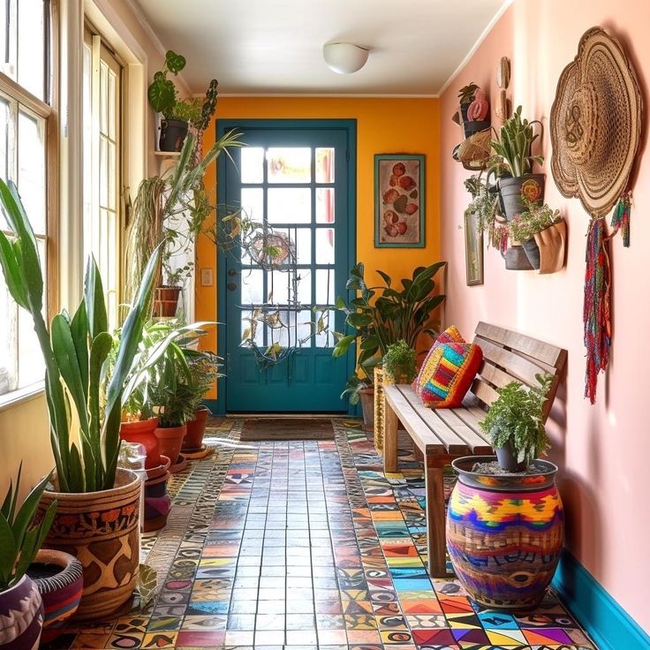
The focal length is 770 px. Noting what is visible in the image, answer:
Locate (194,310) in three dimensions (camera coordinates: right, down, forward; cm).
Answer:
(-103, -11, 608)

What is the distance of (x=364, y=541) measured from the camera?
333 cm

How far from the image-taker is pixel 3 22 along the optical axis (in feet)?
8.87

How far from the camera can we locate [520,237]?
3156mm

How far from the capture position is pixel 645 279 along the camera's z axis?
222 centimetres

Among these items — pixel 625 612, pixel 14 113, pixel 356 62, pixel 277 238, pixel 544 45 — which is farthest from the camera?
pixel 277 238

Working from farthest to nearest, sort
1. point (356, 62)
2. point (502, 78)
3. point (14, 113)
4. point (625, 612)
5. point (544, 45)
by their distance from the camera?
point (356, 62) → point (502, 78) → point (544, 45) → point (14, 113) → point (625, 612)

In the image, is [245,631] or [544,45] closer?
[245,631]

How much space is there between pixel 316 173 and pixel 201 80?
3.71 feet

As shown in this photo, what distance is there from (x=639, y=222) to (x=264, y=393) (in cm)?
432

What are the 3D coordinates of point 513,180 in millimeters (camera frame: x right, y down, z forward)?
(812, -622, 3320)

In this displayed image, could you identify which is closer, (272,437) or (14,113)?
(14,113)

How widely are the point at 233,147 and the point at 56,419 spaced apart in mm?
4100

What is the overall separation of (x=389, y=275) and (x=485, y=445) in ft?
10.9

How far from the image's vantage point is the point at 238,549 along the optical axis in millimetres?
3229

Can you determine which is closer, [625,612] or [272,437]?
[625,612]

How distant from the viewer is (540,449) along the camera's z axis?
104 inches

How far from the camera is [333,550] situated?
10.6 ft

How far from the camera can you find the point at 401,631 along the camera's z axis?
2.48 metres

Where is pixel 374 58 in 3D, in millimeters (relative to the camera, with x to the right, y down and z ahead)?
(325, -1766, 5113)

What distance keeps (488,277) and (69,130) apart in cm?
242

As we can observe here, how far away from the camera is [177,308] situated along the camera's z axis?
488 centimetres

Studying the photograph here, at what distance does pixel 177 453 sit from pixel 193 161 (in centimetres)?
181
